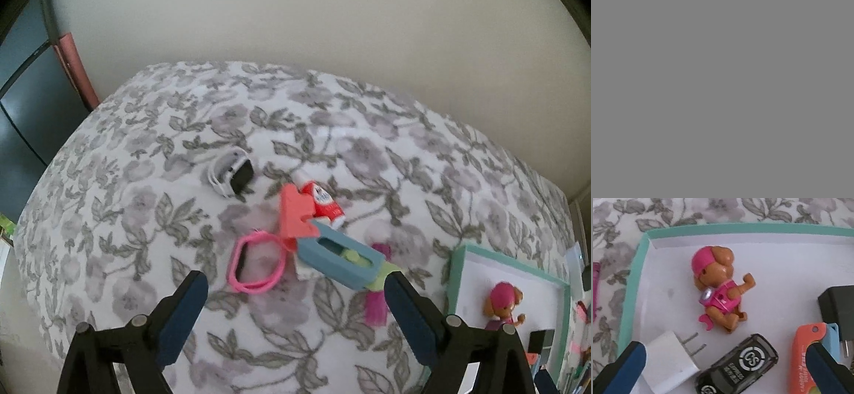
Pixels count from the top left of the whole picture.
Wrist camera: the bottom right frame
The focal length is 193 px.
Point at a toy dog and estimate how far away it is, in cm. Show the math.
Position in the image: (717, 285)
Opposite edges: (702, 291), (755, 284)
Span in pixels = √((755 − 702)² + (291 − 284)²) = 53 px
Real span ≈ 4.5 cm
Depth = focal length × real span ÷ span in pixels = 193 × 4.5 ÷ 53 = 16.4 cm
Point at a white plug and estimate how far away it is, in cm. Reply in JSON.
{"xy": [670, 362], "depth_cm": 13.5}
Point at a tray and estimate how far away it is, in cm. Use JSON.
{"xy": [633, 298], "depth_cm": 17.1}
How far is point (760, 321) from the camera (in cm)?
17.7
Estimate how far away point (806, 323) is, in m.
0.173
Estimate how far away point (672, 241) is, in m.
0.212
